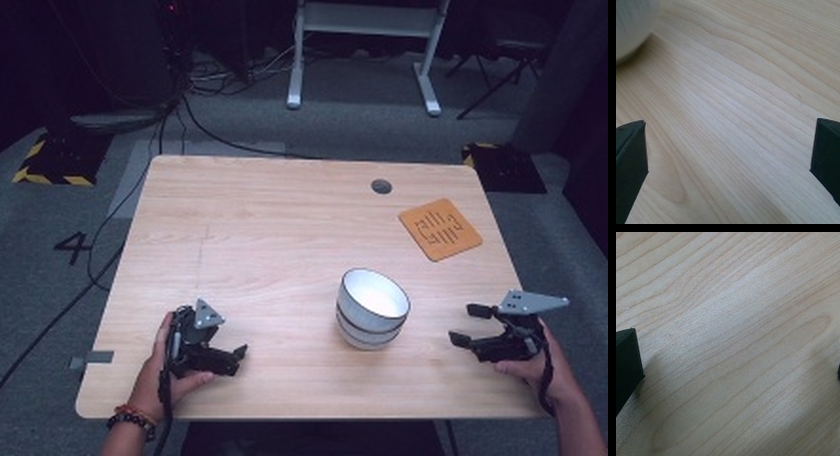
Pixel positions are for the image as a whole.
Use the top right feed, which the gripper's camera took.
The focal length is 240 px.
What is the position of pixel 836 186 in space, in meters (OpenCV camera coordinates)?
(0.038, 0.027, 0.087)

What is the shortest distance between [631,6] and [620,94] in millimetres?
63

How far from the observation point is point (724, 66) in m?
0.187

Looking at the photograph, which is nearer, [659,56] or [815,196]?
[815,196]

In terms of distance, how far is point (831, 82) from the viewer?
0.176 metres

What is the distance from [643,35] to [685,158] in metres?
0.091

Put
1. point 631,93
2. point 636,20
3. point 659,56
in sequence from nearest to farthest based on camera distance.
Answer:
point 636,20 < point 631,93 < point 659,56

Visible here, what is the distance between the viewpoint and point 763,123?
0.156 metres

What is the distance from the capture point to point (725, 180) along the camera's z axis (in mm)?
134

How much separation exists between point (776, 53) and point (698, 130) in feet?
0.301

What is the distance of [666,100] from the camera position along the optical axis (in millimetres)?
168

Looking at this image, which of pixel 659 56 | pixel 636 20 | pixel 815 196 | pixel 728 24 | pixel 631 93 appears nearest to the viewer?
pixel 815 196

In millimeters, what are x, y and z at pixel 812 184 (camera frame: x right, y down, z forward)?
(45, 40, 133)

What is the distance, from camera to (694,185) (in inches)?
5.21

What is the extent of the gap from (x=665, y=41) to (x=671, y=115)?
8.0 cm

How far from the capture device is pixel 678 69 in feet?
0.610

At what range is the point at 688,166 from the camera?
0.457 feet

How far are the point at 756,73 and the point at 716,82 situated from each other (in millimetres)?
31

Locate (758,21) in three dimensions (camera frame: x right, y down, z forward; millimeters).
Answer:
(27, -81, 220)

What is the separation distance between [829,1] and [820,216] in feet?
0.655

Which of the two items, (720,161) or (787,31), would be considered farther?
(787,31)

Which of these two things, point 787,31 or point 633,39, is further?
point 787,31

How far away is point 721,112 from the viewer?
0.529 feet
